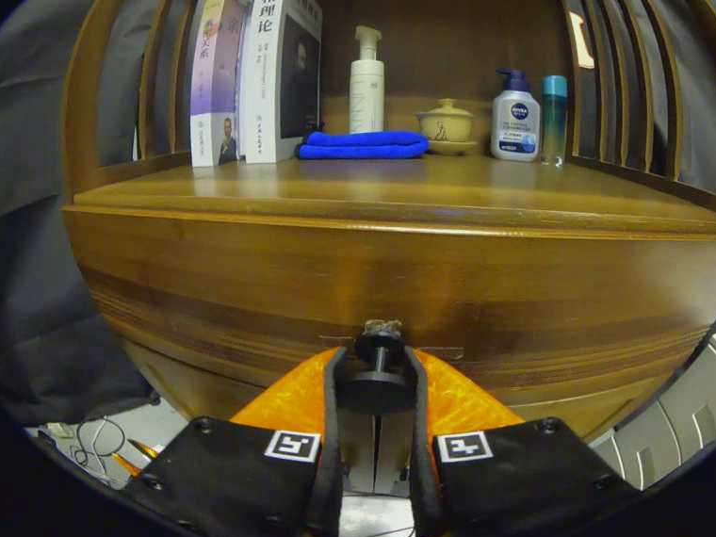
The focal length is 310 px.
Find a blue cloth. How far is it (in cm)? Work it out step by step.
Location: (363, 145)
Opposite edges: (300, 145), (429, 145)
Size in the image = 429 − 300 = 129 px
Physical size ≈ 13.3 cm
Depth = focal length × physical size ÷ size in the image = 310 × 13.3 ÷ 129 = 32.0 cm
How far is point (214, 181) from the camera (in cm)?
18.7
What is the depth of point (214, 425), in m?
0.061
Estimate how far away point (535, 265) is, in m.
0.124
